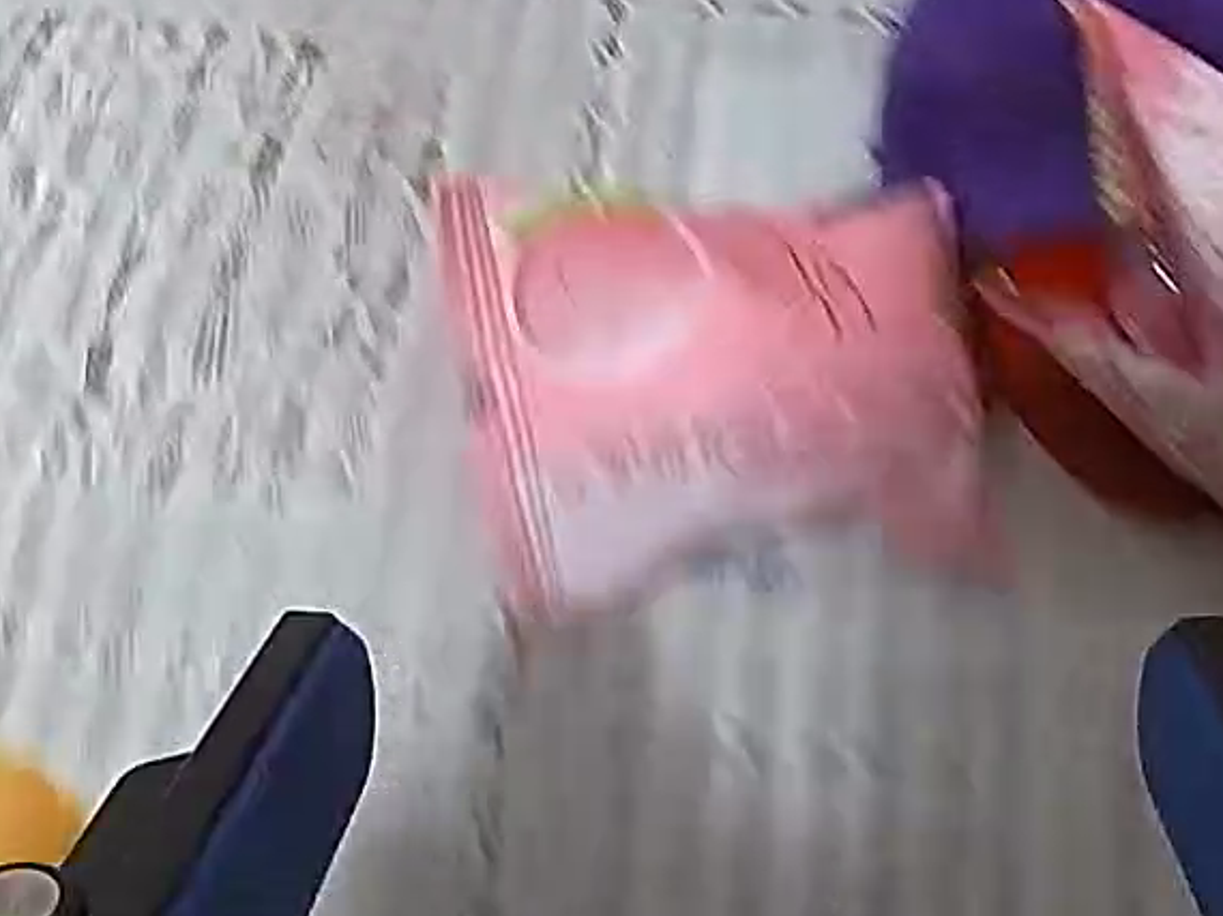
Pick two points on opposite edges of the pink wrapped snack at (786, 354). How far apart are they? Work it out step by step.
Physical span ≈ 6.1 cm
Opposite edges: (470, 401), (967, 328)
Span in the image = sqrt((967 - 470)^2 + (401 - 328)^2) = 502 px
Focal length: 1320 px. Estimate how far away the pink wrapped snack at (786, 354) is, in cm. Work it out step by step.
Distance = focal length * physical span / span in the image = 1320 * 6.1 / 502 = 16.0 cm
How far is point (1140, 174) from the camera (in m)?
0.162
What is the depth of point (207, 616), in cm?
14.8
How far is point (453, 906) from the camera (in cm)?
13.4
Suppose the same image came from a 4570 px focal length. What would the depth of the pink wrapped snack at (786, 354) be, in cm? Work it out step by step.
Distance = focal length * physical span / span in the image = 4570 * 6.1 / 502 = 55.5 cm
